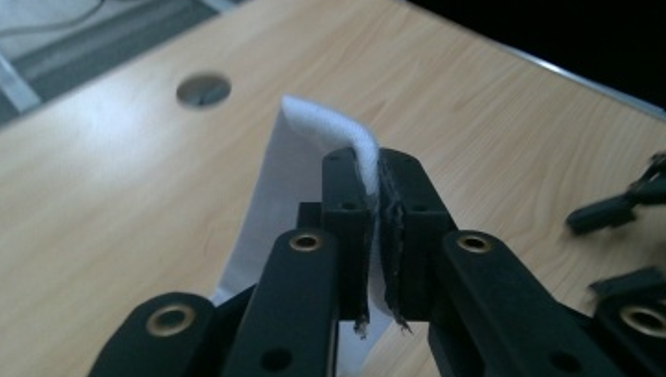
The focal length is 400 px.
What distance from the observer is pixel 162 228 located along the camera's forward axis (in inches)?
11.18

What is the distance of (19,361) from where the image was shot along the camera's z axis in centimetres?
23.1

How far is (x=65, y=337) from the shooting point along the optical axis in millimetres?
239

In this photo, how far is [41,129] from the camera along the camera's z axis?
1.110 ft

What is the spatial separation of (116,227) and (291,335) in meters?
0.272

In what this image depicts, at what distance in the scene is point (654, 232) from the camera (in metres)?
0.289

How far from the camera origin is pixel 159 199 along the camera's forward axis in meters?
0.299

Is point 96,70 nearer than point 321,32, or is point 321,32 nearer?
point 321,32

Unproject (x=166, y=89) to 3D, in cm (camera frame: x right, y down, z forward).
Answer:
(-15.3, -9.2, 37.1)

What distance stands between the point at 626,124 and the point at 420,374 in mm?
302

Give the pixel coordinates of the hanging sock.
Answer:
(337, 142)

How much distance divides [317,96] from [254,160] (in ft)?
0.301

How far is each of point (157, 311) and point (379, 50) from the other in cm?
39.4

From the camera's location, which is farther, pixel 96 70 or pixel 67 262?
pixel 96 70

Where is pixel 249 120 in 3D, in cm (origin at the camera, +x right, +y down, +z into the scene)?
(-7.3, -5.9, 35.0)

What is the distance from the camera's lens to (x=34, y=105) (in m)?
1.133

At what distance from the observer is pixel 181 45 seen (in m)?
0.411

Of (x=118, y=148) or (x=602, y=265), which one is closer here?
(x=602, y=265)
